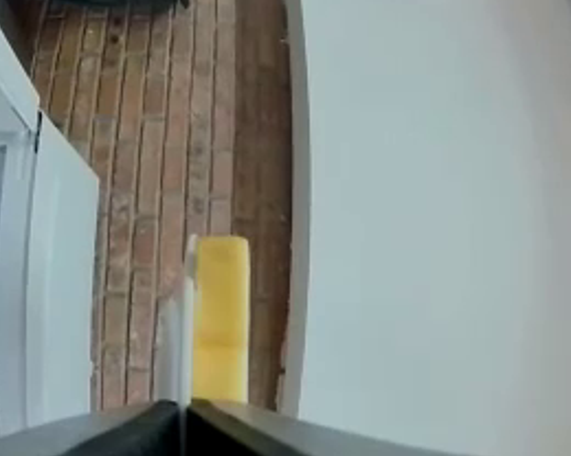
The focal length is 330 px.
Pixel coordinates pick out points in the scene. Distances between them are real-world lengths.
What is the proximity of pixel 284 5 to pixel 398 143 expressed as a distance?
1.783 ft

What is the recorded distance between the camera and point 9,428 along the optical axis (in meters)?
0.195

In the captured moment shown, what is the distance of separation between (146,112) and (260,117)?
29.3cm

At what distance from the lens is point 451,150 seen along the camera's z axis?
2.907ft

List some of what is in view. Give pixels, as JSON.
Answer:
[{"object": "plate", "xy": [189, 345]}, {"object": "bread", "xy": [222, 314]}]

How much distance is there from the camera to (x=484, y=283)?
0.888m

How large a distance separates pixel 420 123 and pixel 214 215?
57.7 cm

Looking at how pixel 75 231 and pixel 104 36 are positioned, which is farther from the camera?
pixel 104 36

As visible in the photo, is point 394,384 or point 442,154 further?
point 442,154

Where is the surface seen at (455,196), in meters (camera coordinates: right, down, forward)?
(0.447, -0.084, 0.873)

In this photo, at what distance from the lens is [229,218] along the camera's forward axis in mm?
791

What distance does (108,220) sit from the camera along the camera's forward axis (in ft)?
2.247

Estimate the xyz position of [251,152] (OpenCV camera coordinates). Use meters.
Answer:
(-0.081, -0.192, 0.829)

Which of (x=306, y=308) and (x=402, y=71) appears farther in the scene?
(x=402, y=71)

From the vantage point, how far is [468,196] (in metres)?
0.892

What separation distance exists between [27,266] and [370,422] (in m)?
0.785

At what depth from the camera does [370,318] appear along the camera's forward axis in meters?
0.744

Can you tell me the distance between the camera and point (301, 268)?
2.410ft
